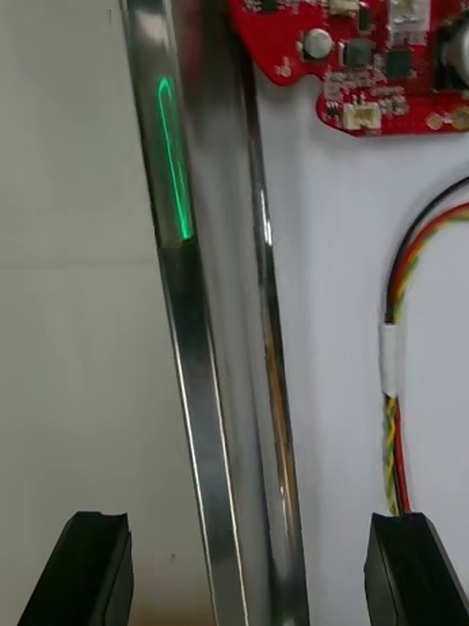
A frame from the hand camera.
Q1. Could you figure out which of the spot at pixel [239, 483] and the spot at pixel [227, 206] is farther away?
A: the spot at pixel [239, 483] B: the spot at pixel [227, 206]
A1. A

Q2. Could you figure out which of the spot at pixel [377, 3] and the spot at pixel [204, 376] is farther away?
A: the spot at pixel [377, 3] B: the spot at pixel [204, 376]
A2. B

Q3. Could you figure out which of the spot at pixel [25, 134] and the spot at pixel [339, 613] is farther away?
A: the spot at pixel [339, 613] B: the spot at pixel [25, 134]
A3. A

Q4. How far is the spot at pixel [227, 206] away from the spot at pixel [25, 134]?
A: 15.0 cm B: 71.0 cm C: 32.7 cm D: 6.9 cm
A4. D

Q5. Estimate how far from the lens the spot at pixel [447, 248] is.
A: 6.8 cm B: 14.7 cm
A5. B

